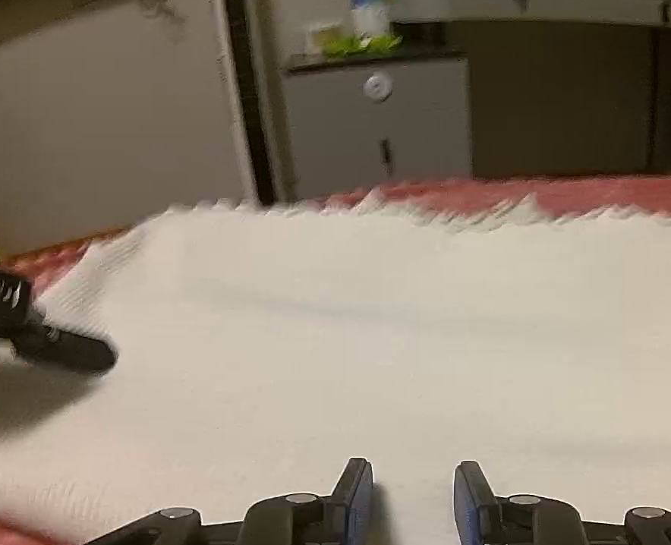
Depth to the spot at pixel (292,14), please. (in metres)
1.477 m.

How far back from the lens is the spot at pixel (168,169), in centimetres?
177.3 cm.

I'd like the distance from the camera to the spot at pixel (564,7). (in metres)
1.139 m.

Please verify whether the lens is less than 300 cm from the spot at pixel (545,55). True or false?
True.

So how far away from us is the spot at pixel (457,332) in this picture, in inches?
9.6 in.

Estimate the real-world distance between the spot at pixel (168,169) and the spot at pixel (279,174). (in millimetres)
474 mm.

